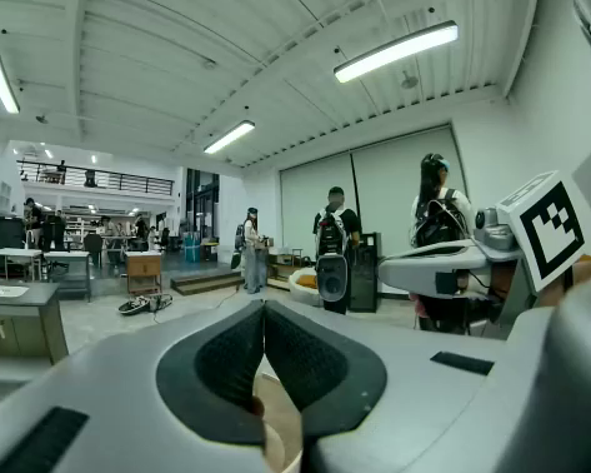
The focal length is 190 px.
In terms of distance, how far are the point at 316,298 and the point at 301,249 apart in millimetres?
1258

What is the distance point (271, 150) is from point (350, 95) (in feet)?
7.30

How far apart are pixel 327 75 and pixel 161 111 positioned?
2476 mm

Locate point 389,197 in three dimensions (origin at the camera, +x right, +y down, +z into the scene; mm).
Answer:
(1657, -651, 3172)

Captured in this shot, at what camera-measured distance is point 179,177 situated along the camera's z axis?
17.081 feet

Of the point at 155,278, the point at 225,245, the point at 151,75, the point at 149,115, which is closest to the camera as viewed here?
the point at 151,75

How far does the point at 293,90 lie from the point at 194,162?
2980 millimetres

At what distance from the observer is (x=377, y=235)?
2.67 metres

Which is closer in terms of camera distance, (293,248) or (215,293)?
(215,293)

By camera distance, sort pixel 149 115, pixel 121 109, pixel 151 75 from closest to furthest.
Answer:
pixel 151 75, pixel 121 109, pixel 149 115

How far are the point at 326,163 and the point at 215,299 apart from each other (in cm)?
347.6

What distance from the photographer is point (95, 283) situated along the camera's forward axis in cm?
228.6

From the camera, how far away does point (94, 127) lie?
1727 mm

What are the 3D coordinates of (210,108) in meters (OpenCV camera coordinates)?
(-1.211, -1.903, 2.200)

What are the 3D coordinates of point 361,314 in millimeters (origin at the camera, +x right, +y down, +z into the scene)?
(947, 1104, 2606)

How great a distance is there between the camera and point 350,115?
2.85 metres

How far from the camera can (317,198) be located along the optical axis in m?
4.00

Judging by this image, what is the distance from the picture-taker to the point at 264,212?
15.323 ft

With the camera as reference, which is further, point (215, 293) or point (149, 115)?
point (215, 293)

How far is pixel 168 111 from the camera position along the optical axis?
6.695 ft

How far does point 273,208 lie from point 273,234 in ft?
2.10

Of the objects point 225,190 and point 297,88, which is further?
point 225,190

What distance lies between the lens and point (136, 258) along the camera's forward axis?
2701mm
